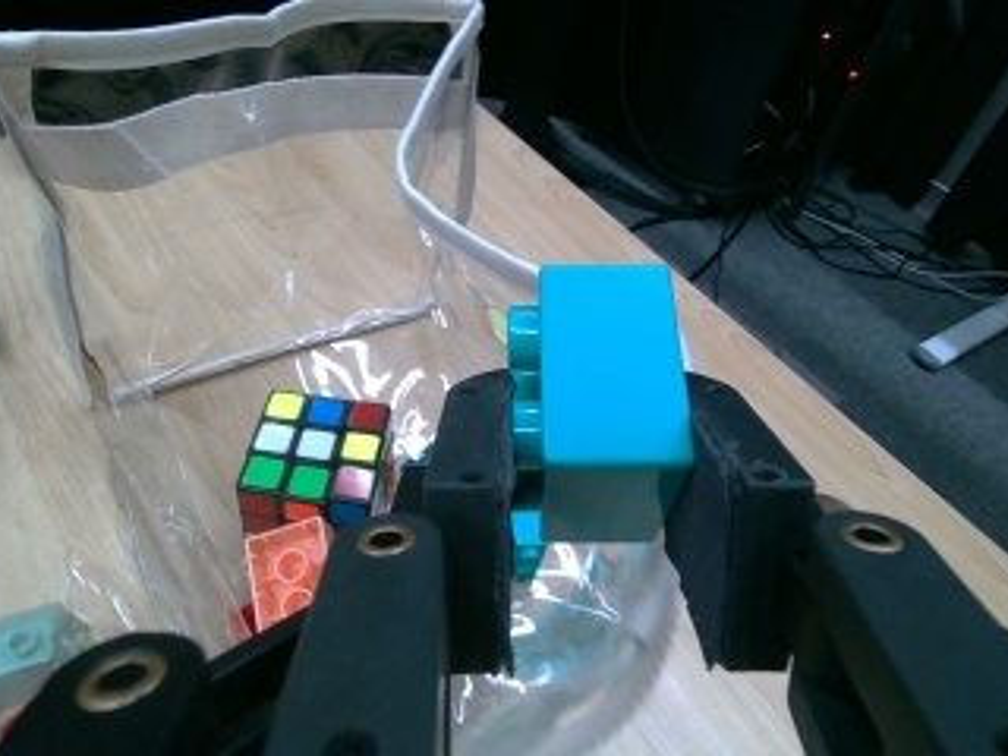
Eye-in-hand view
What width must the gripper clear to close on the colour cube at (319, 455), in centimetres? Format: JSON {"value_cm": 5.7}
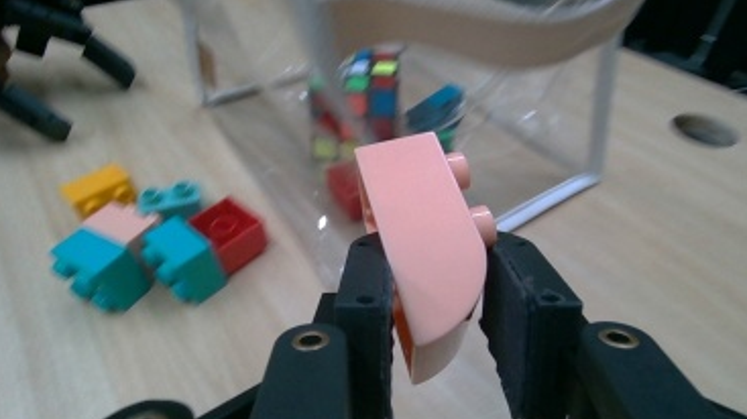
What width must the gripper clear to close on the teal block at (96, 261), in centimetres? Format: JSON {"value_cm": 3.0}
